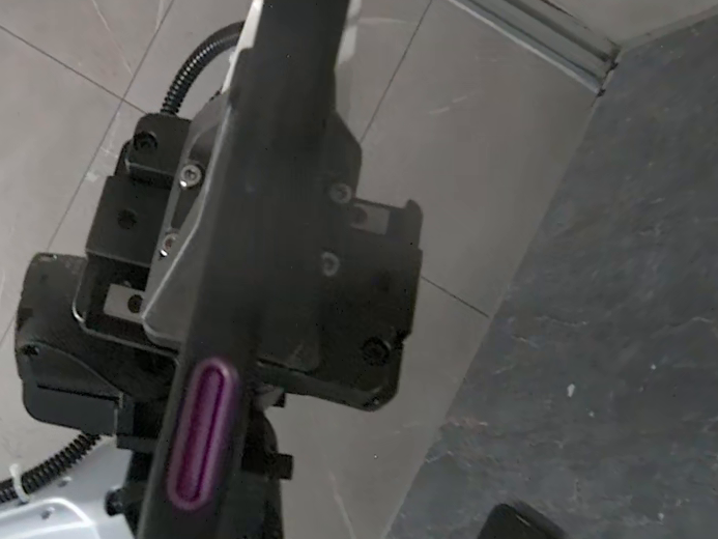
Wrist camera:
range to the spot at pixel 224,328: 3.7 in.
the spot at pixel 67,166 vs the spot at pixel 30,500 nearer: The spot at pixel 30,500.
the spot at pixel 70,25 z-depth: 27.3 in.
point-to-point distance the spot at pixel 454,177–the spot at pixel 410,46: 5.7 in.
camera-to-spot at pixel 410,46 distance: 32.4 in.
